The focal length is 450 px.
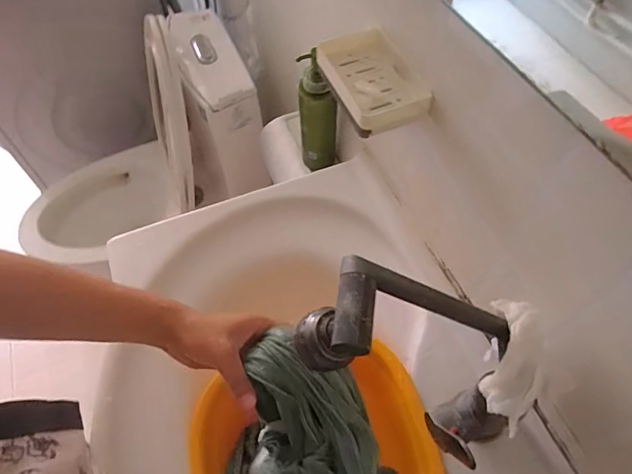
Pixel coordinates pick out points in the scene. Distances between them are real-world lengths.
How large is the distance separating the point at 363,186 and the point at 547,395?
1.270 feet

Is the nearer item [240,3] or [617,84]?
[240,3]

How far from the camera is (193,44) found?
101.1 cm

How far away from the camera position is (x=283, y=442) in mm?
447

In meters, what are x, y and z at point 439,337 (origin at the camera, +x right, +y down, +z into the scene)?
(0.154, 0.125, 0.553)

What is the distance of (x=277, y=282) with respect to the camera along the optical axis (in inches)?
27.51

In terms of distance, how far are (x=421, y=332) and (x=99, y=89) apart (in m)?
1.33

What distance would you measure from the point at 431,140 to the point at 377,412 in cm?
38.8

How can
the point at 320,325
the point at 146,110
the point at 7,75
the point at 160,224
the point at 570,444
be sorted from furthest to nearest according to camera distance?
1. the point at 146,110
2. the point at 7,75
3. the point at 160,224
4. the point at 570,444
5. the point at 320,325

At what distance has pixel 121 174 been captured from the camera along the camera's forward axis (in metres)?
1.42

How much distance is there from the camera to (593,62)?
2160 mm

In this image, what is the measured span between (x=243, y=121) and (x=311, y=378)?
2.410 feet

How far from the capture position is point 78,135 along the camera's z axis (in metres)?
1.46

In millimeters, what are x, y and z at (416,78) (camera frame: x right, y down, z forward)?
(117, -184, 517)

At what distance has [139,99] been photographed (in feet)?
5.01

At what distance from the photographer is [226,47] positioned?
1.22m

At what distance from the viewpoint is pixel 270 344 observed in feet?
1.35

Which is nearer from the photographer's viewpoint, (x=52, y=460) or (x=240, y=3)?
(x=52, y=460)

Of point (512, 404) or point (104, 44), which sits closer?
point (512, 404)

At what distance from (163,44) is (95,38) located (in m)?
0.41

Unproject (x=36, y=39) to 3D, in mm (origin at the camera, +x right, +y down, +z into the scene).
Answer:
(-764, -540, 1218)

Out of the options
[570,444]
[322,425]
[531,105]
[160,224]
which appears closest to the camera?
[322,425]

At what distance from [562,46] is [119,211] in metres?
2.15
